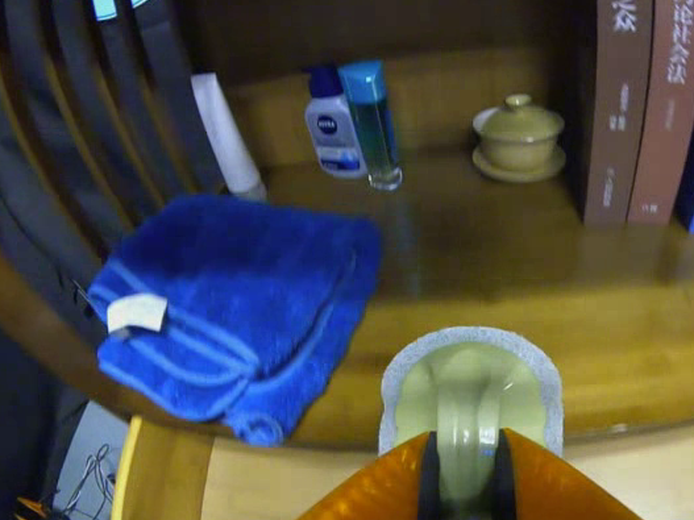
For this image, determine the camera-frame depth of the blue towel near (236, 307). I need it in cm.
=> 25.2 cm.
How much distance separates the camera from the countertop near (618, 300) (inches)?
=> 9.4 in.
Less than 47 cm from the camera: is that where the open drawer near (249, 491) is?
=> Yes.
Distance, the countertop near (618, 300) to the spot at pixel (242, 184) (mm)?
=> 369 mm.
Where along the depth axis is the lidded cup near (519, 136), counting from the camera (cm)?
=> 31.8 cm.
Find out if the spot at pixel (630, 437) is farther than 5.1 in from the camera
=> Yes.
